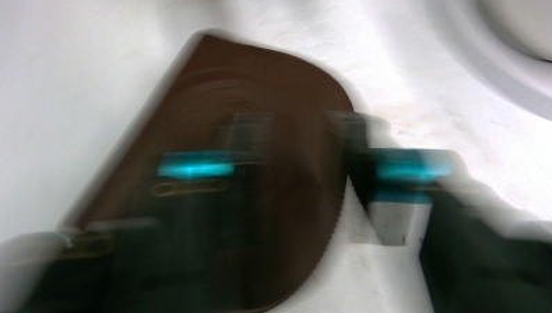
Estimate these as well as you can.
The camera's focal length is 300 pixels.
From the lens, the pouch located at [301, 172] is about 4.5 inches away.
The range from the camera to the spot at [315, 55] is 7.1 inches.
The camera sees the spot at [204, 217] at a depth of 2.5 inches.
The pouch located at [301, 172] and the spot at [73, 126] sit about 4.0 inches from each other.
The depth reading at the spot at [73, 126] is 5.2 inches.
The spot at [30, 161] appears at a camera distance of 4.8 inches.
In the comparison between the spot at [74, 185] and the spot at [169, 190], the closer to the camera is the spot at [169, 190].
